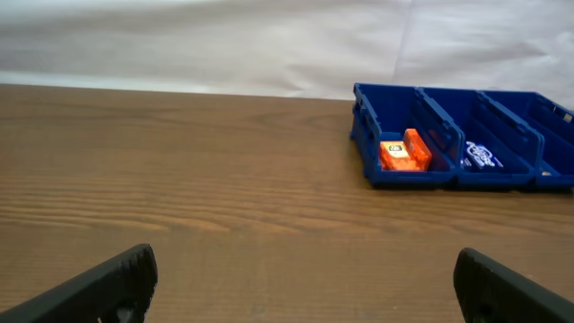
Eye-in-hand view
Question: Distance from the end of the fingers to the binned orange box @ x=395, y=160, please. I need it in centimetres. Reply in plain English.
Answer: Straight-line range from the fingertips to the binned orange box @ x=395, y=160: 31.7 centimeters.

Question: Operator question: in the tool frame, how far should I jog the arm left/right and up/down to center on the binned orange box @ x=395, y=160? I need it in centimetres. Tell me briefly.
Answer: The gripper should go 10.3 centimeters right and 10.9 centimeters down.

